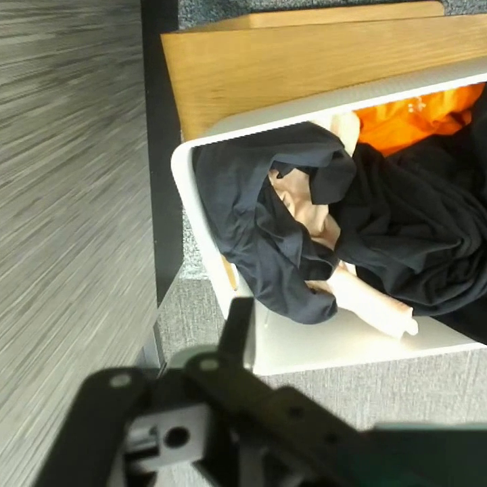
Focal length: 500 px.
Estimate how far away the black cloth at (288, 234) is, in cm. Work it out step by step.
Actual size ≈ 21.0 cm
Edge pixels: (265, 131), (309, 323)
Size in pixels = sqrt((309 - 265)^2 + (323 - 131)^2) = 197 px
Distance from the camera = focal length * actual size / size in pixels = 500 * 21.0 / 197 = 53.3 cm
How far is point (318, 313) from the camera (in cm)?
54.3
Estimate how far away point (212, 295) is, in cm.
161.5
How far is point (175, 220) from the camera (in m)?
1.376
